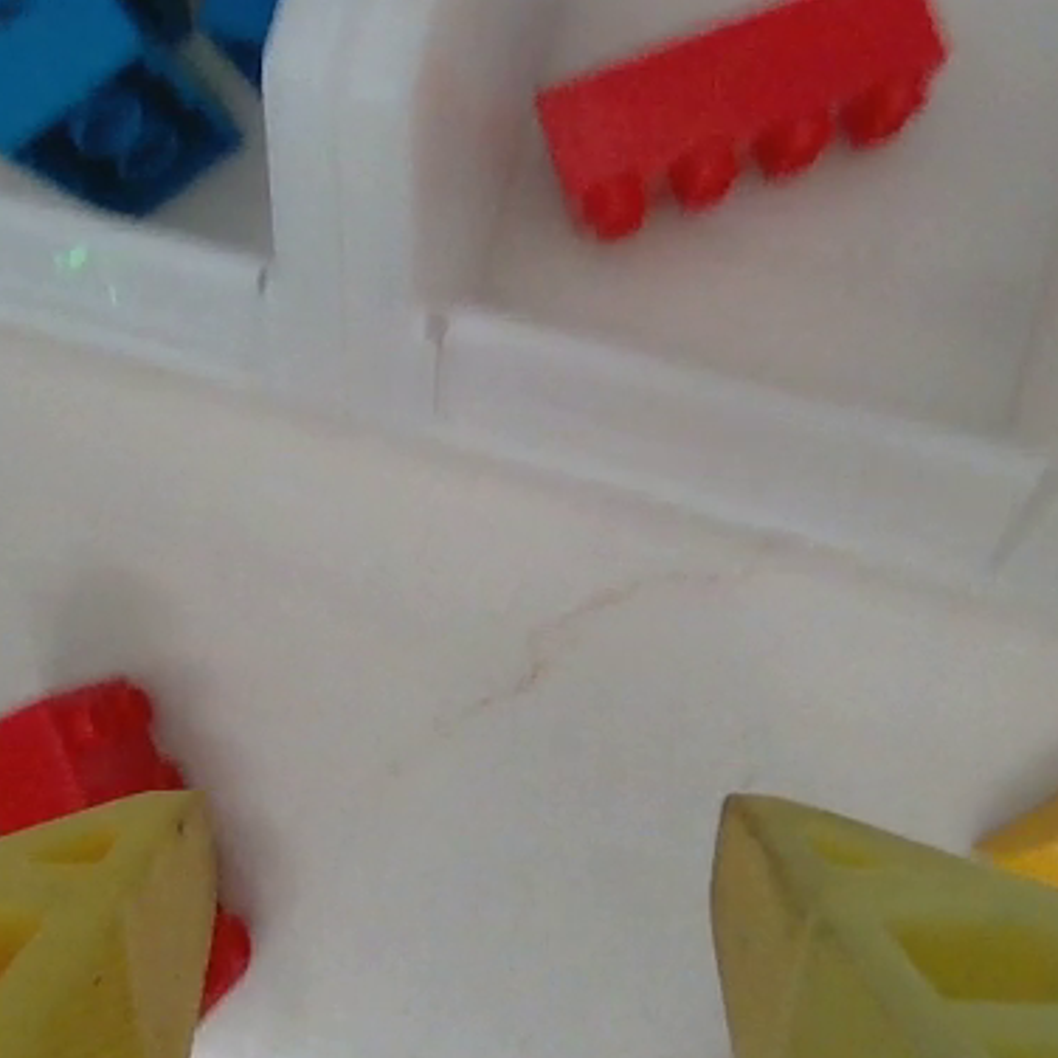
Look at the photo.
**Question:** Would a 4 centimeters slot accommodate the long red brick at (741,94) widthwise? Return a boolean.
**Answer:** True

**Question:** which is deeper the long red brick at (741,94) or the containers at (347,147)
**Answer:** The long red brick.

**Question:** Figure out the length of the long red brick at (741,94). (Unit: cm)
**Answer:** 6.5 centimeters.

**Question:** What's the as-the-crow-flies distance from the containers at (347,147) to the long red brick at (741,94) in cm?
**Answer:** 7.0 centimeters.

